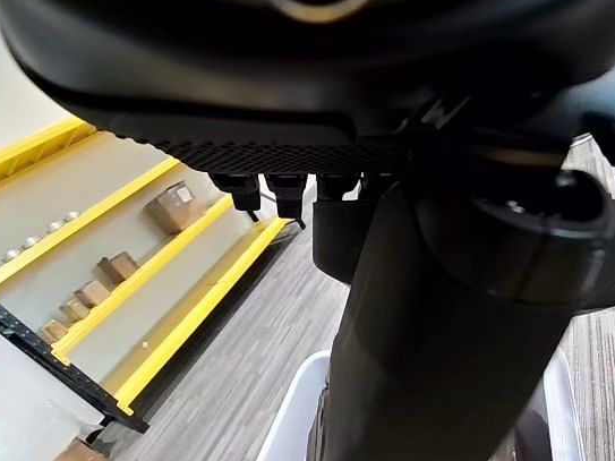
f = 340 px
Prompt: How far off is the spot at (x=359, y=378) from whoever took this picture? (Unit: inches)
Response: about 3.2 in

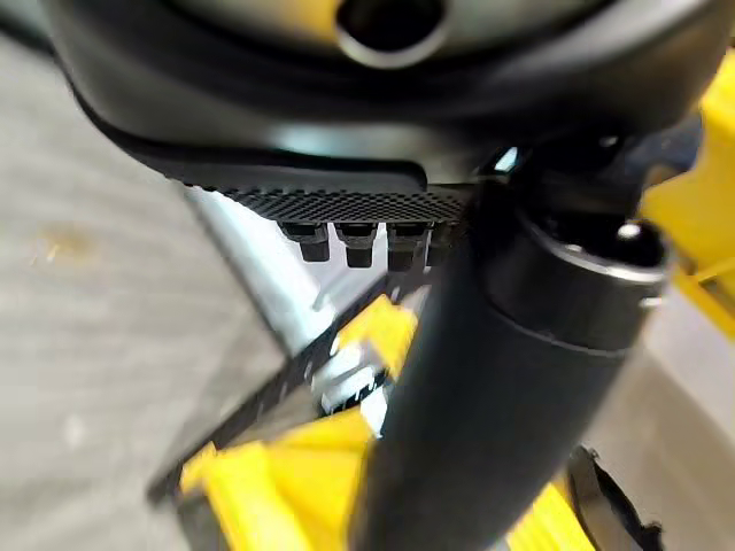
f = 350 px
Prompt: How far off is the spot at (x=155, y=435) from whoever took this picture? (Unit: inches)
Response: about 28.3 in

